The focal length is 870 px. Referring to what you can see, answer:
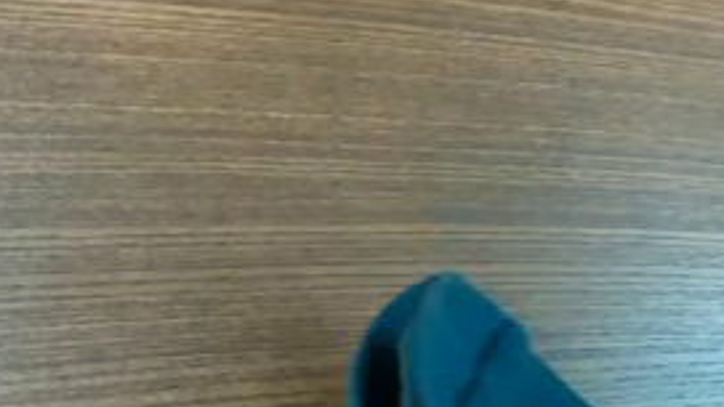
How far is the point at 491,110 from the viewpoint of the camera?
0.28 metres

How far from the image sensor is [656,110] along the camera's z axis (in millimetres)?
302

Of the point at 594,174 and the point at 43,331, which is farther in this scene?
the point at 594,174

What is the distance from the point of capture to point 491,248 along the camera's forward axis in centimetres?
27.7

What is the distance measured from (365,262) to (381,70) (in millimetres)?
61

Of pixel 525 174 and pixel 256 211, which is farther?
pixel 525 174

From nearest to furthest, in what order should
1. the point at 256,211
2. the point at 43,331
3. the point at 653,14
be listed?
the point at 43,331
the point at 256,211
the point at 653,14

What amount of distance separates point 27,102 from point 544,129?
6.30 inches

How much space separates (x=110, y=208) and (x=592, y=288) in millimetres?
155

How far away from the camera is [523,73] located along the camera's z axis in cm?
28.8

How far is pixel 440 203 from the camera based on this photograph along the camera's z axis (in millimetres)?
274

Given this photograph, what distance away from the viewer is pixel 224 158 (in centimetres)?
25.7

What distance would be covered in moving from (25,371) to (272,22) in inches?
4.77

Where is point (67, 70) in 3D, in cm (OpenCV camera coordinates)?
(-8.2, -3.8, 24.7)

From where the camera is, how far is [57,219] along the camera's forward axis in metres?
0.24

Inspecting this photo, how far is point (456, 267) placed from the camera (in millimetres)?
273

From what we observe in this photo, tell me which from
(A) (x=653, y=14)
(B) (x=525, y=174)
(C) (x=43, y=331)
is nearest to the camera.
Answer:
(C) (x=43, y=331)

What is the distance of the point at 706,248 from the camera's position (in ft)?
0.99

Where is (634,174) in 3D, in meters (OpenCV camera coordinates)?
(0.095, -0.010, 0.296)

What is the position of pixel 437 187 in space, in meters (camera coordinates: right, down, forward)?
(0.024, -0.005, 0.274)

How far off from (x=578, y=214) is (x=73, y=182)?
6.27 inches

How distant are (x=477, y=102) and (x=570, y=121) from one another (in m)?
0.04
